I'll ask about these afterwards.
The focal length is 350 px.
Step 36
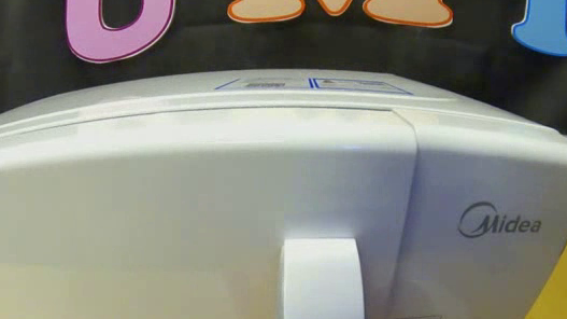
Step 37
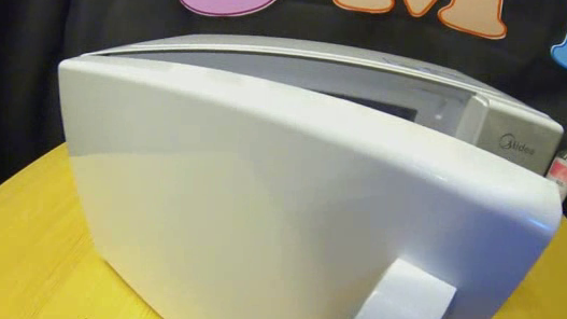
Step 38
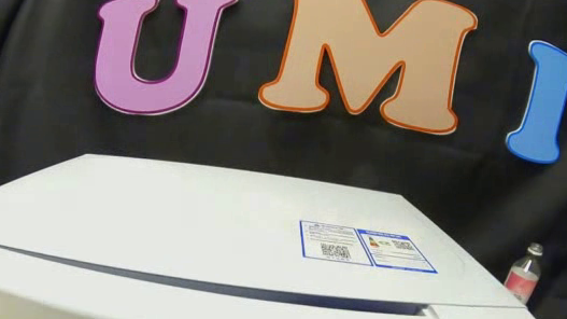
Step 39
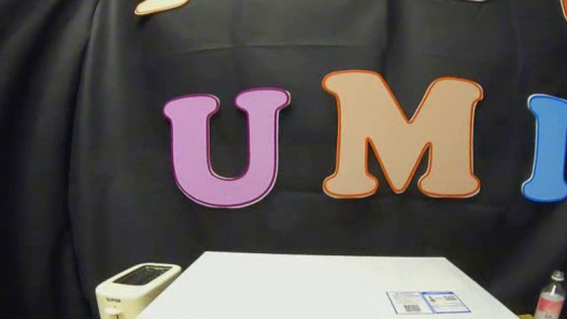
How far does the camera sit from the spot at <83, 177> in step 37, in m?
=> about 0.257 metres
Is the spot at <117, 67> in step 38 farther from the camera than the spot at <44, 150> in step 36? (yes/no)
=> yes
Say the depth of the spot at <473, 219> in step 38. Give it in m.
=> about 0.594 metres
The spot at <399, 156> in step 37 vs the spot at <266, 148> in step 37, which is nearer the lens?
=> the spot at <399, 156> in step 37
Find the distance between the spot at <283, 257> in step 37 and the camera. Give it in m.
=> about 0.120 metres
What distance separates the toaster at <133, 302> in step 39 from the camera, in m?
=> about 0.532 metres
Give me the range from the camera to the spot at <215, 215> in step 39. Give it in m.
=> about 0.795 metres
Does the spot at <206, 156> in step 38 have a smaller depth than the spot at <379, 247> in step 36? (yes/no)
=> no
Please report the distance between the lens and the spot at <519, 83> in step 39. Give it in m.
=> about 0.670 metres
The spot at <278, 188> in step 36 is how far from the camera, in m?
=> about 0.079 metres
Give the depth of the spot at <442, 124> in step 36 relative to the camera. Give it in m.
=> about 0.081 metres
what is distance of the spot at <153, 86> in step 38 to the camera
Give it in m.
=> about 0.635 metres
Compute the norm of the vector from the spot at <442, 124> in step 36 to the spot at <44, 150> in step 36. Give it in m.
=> about 0.107 metres
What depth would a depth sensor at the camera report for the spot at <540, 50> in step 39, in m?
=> about 0.663 metres
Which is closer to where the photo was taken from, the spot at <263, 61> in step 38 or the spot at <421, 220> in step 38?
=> the spot at <421, 220> in step 38
